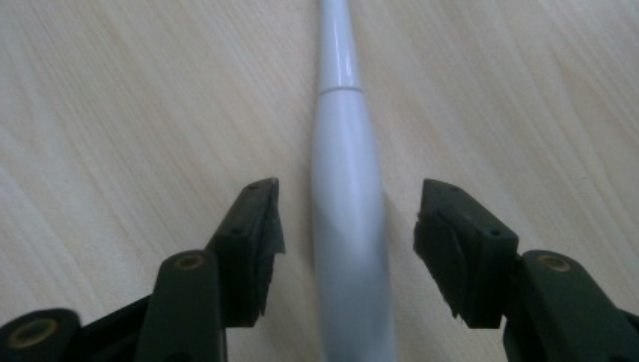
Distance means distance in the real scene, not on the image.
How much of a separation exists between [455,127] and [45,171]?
0.16 m

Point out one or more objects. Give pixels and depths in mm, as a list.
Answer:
- handle [347, 187]: 93 mm

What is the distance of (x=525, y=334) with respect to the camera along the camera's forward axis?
6.1 centimetres

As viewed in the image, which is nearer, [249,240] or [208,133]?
[249,240]

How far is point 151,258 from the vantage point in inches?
4.73

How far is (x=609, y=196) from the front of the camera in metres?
0.14

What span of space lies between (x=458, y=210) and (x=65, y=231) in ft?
0.44

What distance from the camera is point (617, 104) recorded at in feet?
0.46

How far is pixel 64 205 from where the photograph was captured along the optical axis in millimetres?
119

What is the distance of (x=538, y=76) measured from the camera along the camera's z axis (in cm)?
13.7

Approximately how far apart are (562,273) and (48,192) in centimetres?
15.7

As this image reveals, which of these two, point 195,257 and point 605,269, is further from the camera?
point 605,269

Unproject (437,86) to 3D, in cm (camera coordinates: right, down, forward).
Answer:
(4.8, -3.8, 13.3)

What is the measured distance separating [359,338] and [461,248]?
0.04 meters

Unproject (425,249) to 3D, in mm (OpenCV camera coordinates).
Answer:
(30, 19, 92)

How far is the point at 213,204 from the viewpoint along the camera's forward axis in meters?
0.12

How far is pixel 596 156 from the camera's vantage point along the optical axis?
0.14 meters
